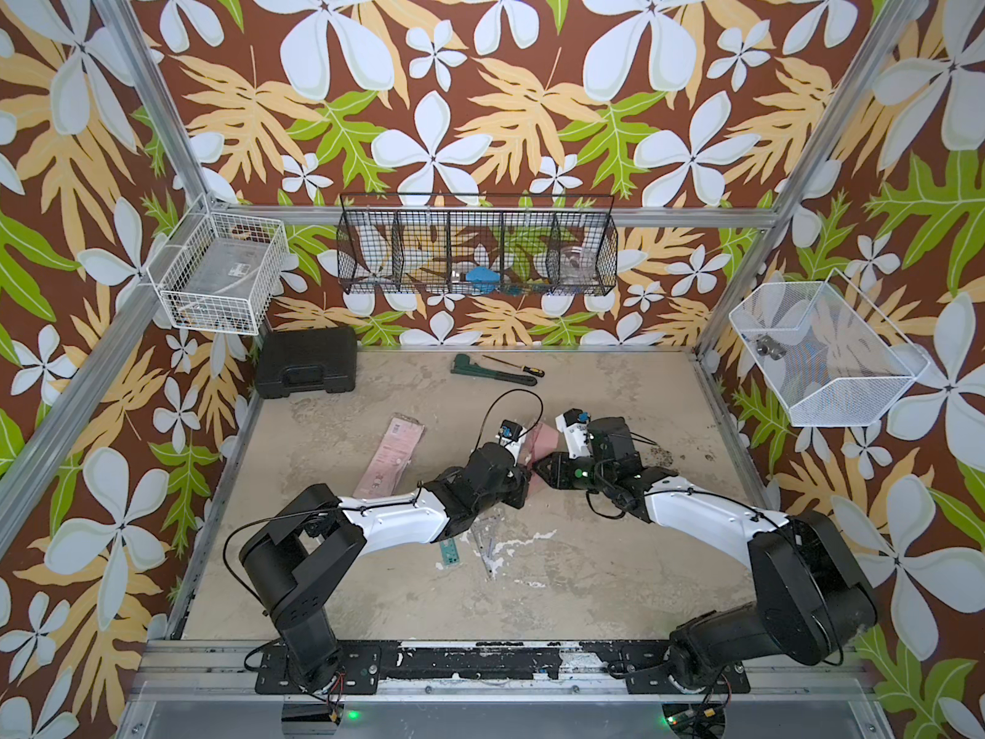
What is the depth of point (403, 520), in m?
0.561
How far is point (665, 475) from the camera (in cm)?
66.4
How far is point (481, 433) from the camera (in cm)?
67.8
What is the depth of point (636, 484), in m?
0.681
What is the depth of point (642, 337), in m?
1.251
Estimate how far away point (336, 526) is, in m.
0.506
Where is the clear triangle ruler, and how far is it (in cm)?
(485, 532), 91.0 cm
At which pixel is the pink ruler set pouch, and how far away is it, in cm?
(385, 470), 98.5 cm
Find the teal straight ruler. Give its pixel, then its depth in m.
(450, 550), 0.889 m
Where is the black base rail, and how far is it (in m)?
(359, 669), 0.755 m
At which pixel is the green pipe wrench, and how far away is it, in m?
(463, 364), 1.179 m
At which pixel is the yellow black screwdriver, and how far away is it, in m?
(538, 373), 1.161 m
